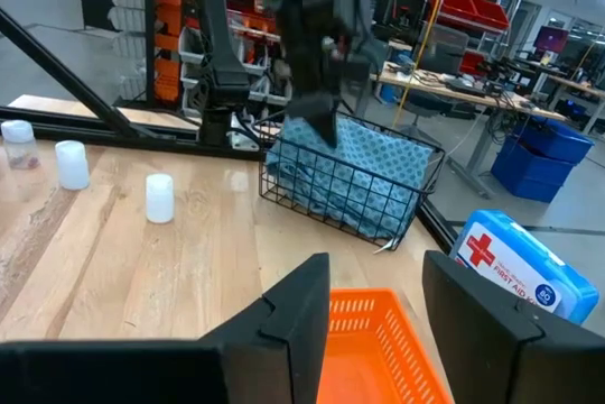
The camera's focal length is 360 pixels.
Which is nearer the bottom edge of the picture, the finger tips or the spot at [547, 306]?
The spot at [547, 306] is nearer the bottom of the picture than the finger tips.

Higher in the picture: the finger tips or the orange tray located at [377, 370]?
In the picture, the finger tips appear higher than the orange tray located at [377, 370].

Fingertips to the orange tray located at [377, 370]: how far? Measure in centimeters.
I'd put it at 30.2 cm.

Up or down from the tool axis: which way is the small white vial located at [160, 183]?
It's down in the gripper's frame.

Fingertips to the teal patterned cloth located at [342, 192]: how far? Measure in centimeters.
I'd put it at 43.9 cm.

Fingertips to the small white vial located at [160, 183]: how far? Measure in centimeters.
I'd put it at 43.2 cm.

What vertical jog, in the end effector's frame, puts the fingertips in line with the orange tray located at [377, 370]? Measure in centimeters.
Shift 23.3 cm down.

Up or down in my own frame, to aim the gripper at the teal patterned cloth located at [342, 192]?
The gripper should go down.

